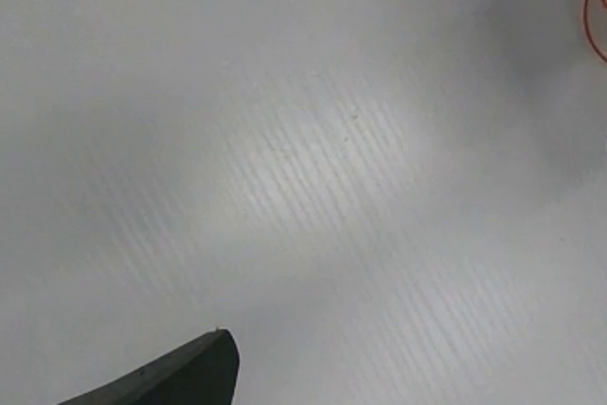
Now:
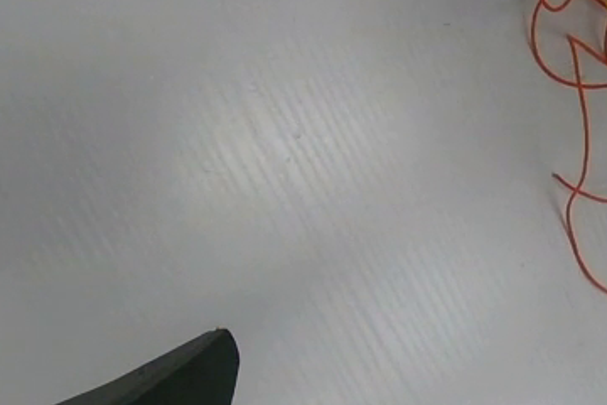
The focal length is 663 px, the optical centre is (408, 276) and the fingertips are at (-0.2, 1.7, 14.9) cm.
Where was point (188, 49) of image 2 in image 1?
[257, 39]
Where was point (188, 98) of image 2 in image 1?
[255, 83]
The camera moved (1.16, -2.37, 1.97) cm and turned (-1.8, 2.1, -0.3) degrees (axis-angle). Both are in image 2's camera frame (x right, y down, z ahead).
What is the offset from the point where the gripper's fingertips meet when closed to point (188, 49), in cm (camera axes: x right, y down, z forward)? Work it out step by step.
Same point in image 1: (257, 39)
Lens distortion: small
With the camera's turn undone = (257, 39) rotated by (1.8, -2.1, 0.3) degrees = (231, 12)
Disparity in x = 231 - 188 = 43 px
Pixels from centre = 231 - 408 = -177 px
Depth = (focal length × move right - pixels from centre × move ahead) / disparity = (663 × 1.16 - (-177) × 1.97) / 43 = (769.08 - (-348.69)) / 43 = 1117.77 / 43 = 26.0 cm
Right of the camera = (x - centre x) × depth / focal length = (188 - 408) × 26.0 / 663 = -8.6 cm
Down from the camera = (y - centre y) × depth / focal length = (49 - 276) × 26.0 / 663 = -8.9 cm
From the fingertips = (right, down, depth) - fingertips = (-8.6, -8.9, 26.0) - (-0.2, 1.7, 14.9) = (-8.4, -10.6, 11.1) cm
Between the fingers? no
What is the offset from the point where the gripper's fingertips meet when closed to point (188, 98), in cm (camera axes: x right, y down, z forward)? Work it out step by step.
Same point in image 1: (255, 83)
Lens distortion: small
With the camera's turn undone = (255, 83) rotated by (1.8, -2.1, 0.3) degrees = (229, 57)
Disparity in x = 229 - 188 = 41 px
Pixels from centre = 229 - 408 = -179 px
Depth = (focal length × move right - pixels from centre × move ahead) / disparity = (663 × 1.16 - (-179) × 1.97) / 41 = (769.08 - (-352.63)) / 41 = 1121.71 / 41 = 27.4 cm
Right of the camera = (x - centre x) × depth / focal length = (188 - 408) × 27.4 / 663 = -9.1 cm
Down from the camera = (y - centre y) × depth / focal length = (98 - 276) × 27.4 / 663 = -7.4 cm
From the fingertips = (right, down, depth) - fingertips = (-9.1, -7.4, 27.4) - (-0.2, 1.7, 14.9) = (-8.9, -9.1, 12.5) cm
Between the fingers? no
